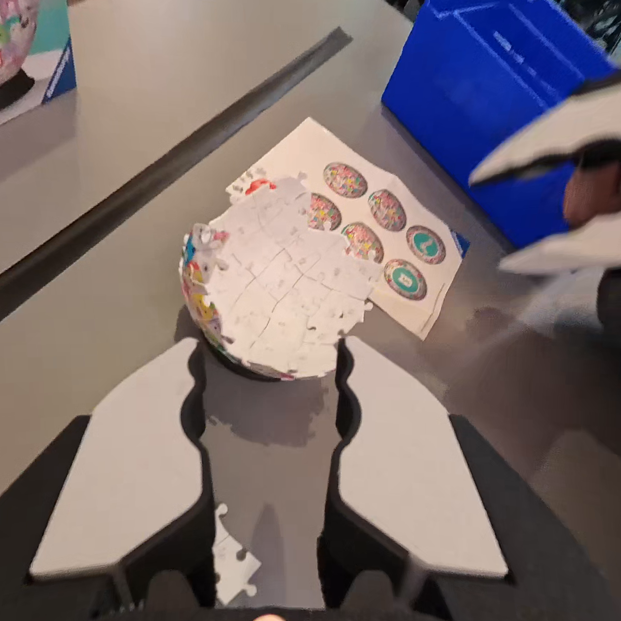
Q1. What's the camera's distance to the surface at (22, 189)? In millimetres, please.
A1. approx. 266 mm

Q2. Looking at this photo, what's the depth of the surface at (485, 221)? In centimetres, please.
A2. approx. 47 cm

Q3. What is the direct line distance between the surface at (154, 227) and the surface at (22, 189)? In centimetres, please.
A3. approx. 9 cm

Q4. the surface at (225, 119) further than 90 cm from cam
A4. nope

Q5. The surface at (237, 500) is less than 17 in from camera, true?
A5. yep

